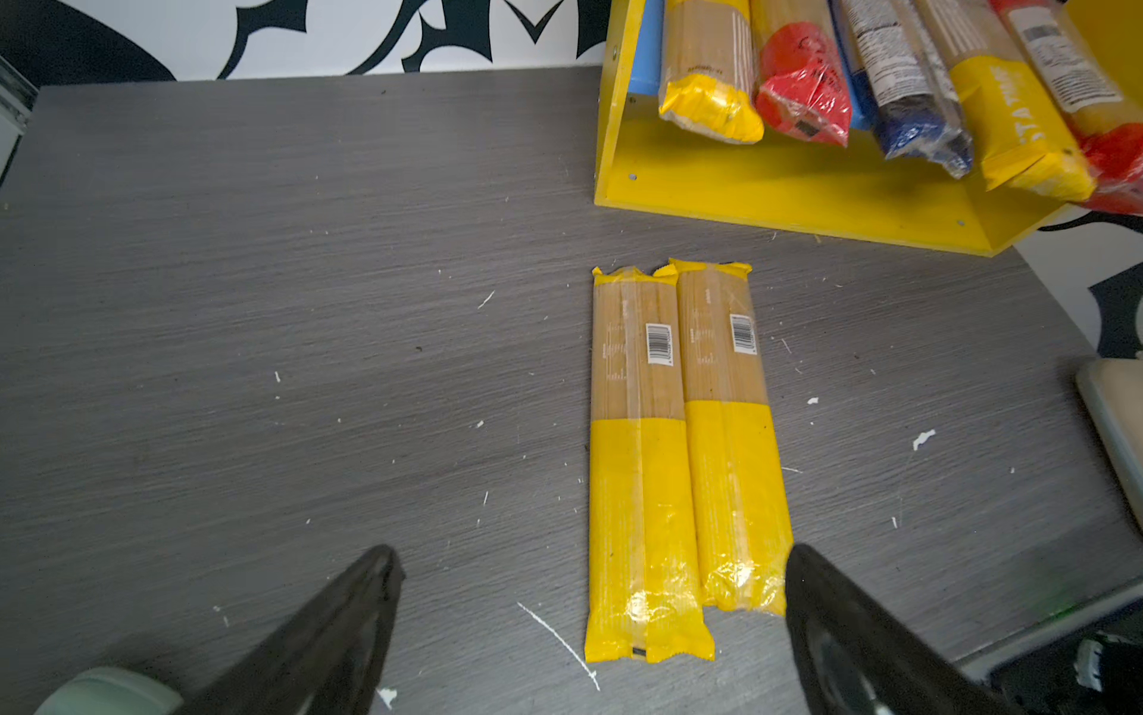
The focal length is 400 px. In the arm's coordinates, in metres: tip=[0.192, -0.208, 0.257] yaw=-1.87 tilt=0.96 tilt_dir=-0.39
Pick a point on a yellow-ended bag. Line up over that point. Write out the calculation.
Yellow-ended bag: at (645, 621)
Where the gripper would land: (542, 569)
Error right in the image ≈ 0.074 m
Error up in the image ≈ -0.032 m
Image right, in the arm's axes = (cos(yaw), sin(yaw)) = (cos(-1.87), sin(-1.87)) = (-0.295, -0.956)
Image up, in the arm's axes = (-sin(yaw), cos(yaw)) = (0.956, -0.295)
Move = error right × image right + error up × image up = 0.074 × (-0.295, -0.956) + (-0.032) × (0.956, -0.295) = (-0.052, -0.061) m
Target = tip + move = (0.192, -0.208) + (-0.052, -0.061) = (0.140, -0.269) m
Distance to move = √((-0.052)² + (-0.061)²) = 0.080 m
Lined up already (within 0.02 m)? 0.080 ≥ 0.02, so no
